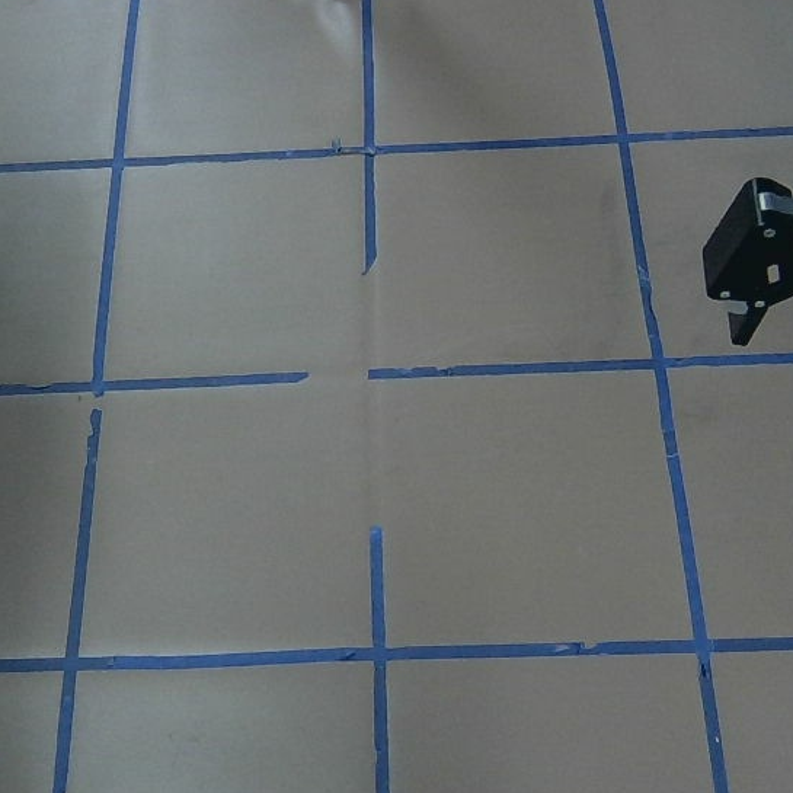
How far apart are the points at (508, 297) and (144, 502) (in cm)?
36.4
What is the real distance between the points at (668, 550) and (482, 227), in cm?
33.6
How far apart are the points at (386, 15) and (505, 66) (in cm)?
13.7
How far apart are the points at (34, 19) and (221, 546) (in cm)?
62.5
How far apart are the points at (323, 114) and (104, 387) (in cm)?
34.6
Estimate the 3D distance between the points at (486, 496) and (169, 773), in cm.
32.6
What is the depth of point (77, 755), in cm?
76.6
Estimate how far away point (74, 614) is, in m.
0.809
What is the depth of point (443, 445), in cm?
85.5
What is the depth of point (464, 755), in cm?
75.0
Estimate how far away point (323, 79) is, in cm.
102.7
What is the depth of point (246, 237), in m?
0.949
